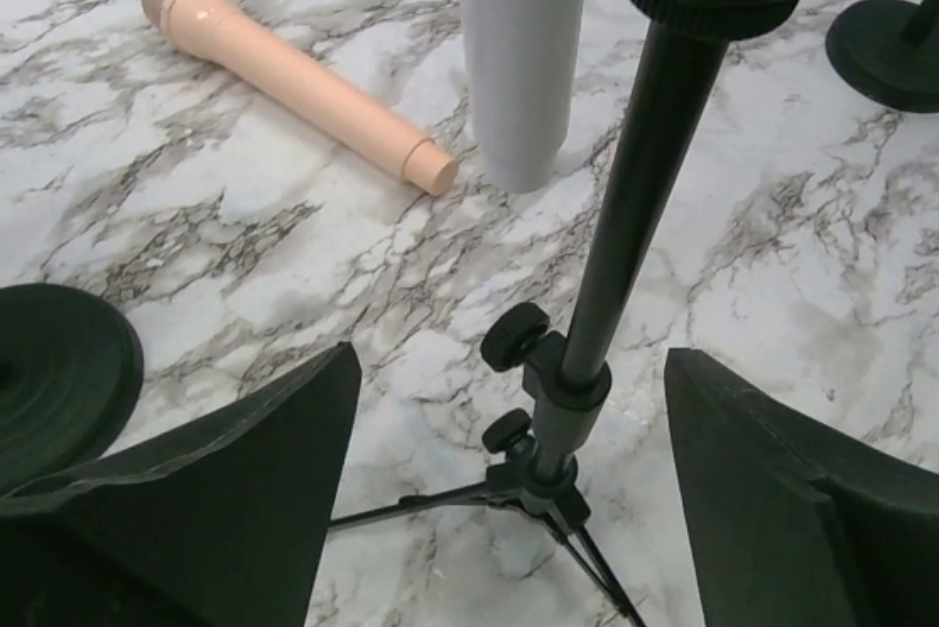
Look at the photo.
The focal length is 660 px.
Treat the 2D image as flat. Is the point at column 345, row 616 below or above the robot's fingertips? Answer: below
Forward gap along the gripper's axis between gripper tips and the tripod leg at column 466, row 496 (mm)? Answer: 30
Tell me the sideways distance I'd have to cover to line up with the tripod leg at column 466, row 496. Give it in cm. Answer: 2.7 to the left
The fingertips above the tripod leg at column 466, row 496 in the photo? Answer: yes
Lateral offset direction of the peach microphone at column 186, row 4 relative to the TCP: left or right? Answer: left
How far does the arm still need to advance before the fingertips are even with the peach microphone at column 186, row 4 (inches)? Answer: 12.0
